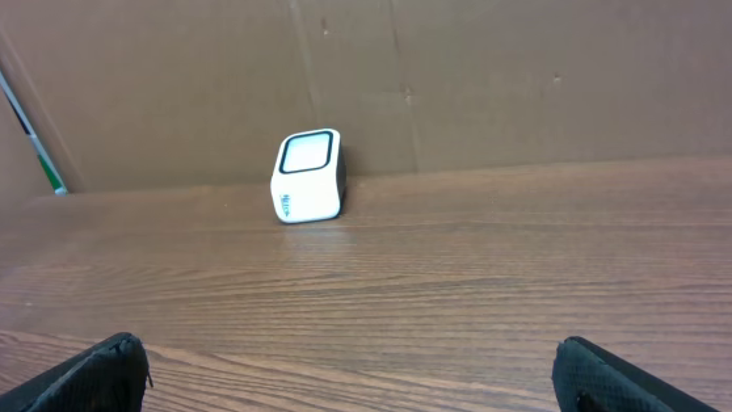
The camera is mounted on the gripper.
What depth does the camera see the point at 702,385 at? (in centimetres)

About 26.6 cm

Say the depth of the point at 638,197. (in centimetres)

About 46.3 cm

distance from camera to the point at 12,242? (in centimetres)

About 71.5 cm

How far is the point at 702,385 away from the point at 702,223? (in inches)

About 7.8 in

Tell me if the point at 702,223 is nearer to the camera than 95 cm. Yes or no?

Yes

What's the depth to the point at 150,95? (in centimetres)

About 73.7 cm

